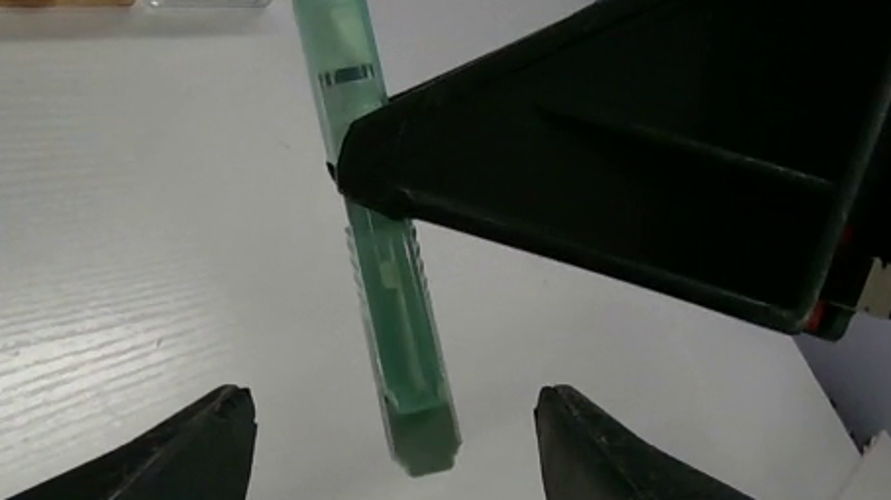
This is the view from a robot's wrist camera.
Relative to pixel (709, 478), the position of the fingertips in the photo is higher.
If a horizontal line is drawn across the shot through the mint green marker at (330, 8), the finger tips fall below it.
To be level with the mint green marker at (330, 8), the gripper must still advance 4.4 centimeters.
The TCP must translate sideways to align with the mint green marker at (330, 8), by 1.0 centimeters to the left.
